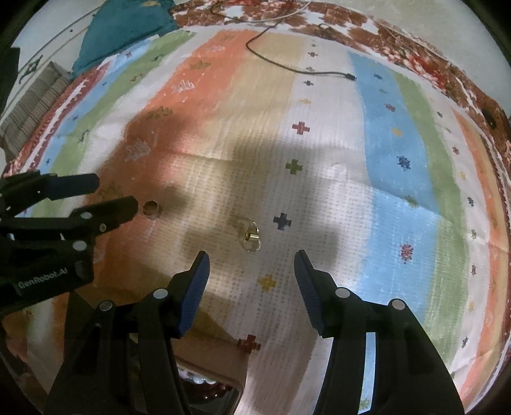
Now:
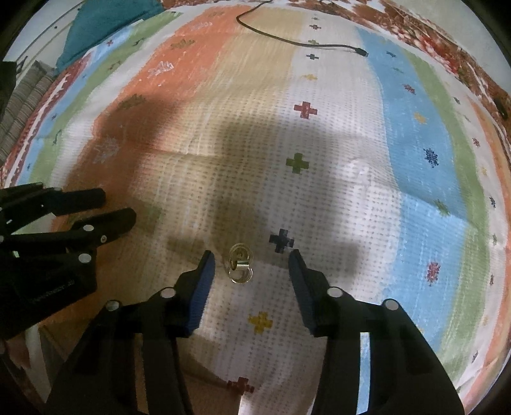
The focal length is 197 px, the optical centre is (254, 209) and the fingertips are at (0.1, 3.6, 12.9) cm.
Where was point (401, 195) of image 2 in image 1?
[373, 190]
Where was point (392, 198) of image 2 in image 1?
[365, 191]
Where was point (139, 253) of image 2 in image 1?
[169, 231]
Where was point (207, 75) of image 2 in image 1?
[224, 95]
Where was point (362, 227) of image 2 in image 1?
[341, 212]
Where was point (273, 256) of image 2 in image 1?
[276, 232]
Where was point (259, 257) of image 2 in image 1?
[265, 233]
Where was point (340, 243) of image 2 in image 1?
[325, 224]
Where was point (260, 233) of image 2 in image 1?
[266, 216]
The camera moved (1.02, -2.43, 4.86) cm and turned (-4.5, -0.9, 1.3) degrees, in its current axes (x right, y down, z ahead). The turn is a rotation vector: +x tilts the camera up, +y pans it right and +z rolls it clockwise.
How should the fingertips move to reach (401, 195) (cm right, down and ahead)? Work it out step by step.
Same point in image 1: (373, 190)
Lens distortion: significant, but it mostly cancels in the depth
Without the rotation = (373, 190) rotated by (4.5, 0.9, -1.3) degrees = (378, 171)
Shift in y = 171 − 195 = -24 px
Pixels from centre = 171 − 209 = -38 px
Depth = (focal length × move down − pixels from centre × move ahead) / shift = (197 × (-2.43) − (-38) × 4.86) / (-24) = (-478.71 − (-184.68)) / (-24) = -294.03 / (-24) = 12.3 cm
Right of the camera ≈ 11.6 cm
Down from the camera ≈ -1.1 cm
From the fingertips = (right, down, depth) − fingertips = (11.6, -1.1, 12.3) − (0.1, 3.6, 12.9) = (11.5, -4.7, -0.6) cm
Between the fingers? no
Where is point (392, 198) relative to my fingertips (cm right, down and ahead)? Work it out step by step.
Same point in image 1: (365, 191)
Lens distortion: significant, but it mostly cancels in the depth
Without the rotation = (365, 191) rotated by (4.5, 0.9, -1.3) degrees = (370, 172)
Shift in y = 172 − 198 = -26 px
Pixels from centre = 172 − 209 = -37 px
Depth = (focal length × move down − pixels from centre × move ahead) / shift = (197 × (-2.43) − (-37) × 4.86) / (-26) = (-478.71 − (-179.82)) / (-26) = -298.89 / (-26) = 11.5 cm
Right of the camera ≈ 9.8 cm
Down from the camera ≈ -0.8 cm
From the fingertips = (right, down, depth) − fingertips = (9.8, -0.8, 11.5) − (0.1, 3.6, 12.9) = (9.7, -4.4, -1.4) cm
Between the fingers? no
